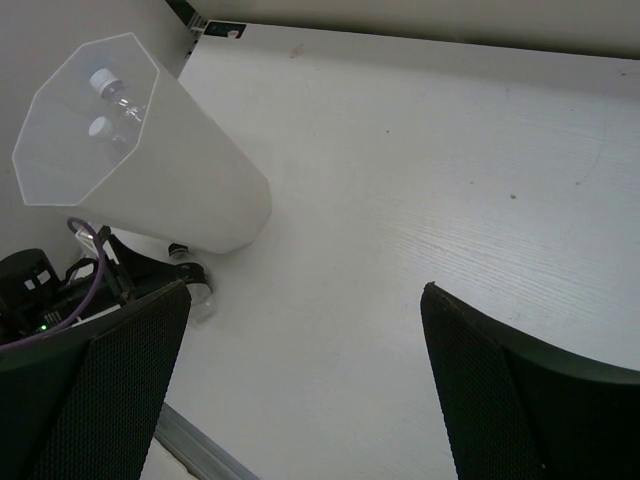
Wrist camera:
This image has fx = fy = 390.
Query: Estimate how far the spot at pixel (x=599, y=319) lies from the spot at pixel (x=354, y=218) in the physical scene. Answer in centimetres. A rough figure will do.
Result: 32
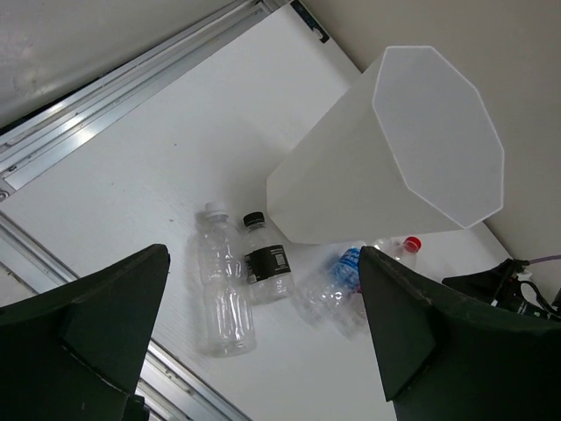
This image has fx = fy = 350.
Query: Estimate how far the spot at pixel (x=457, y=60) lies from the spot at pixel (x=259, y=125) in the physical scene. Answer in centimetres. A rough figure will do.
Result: 41
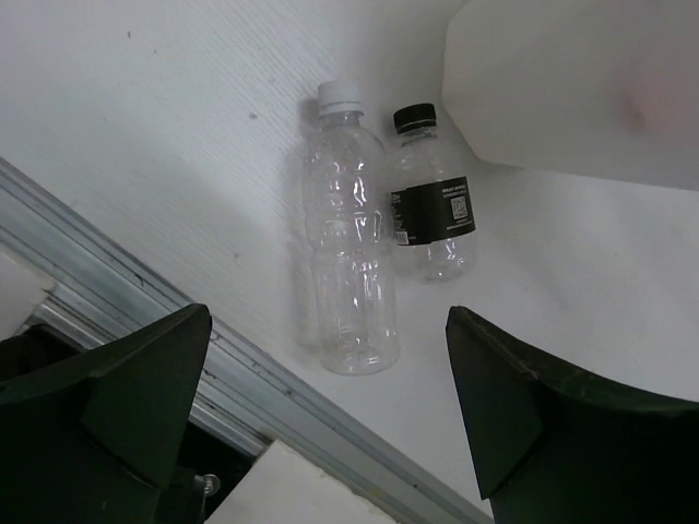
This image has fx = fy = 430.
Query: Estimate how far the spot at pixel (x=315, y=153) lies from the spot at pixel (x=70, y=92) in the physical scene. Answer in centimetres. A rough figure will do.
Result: 16
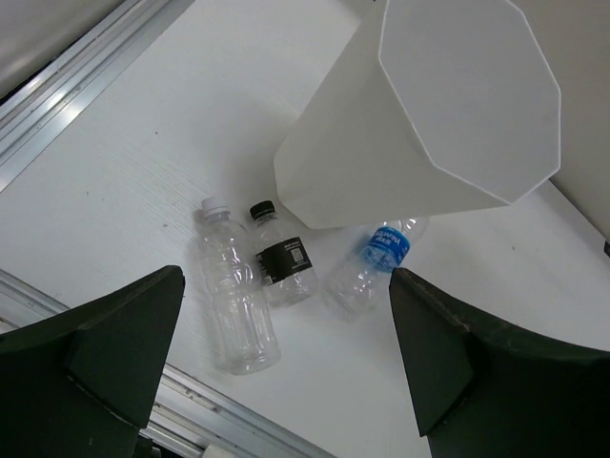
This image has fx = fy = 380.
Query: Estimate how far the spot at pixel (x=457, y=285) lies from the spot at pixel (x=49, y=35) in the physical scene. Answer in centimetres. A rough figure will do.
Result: 69
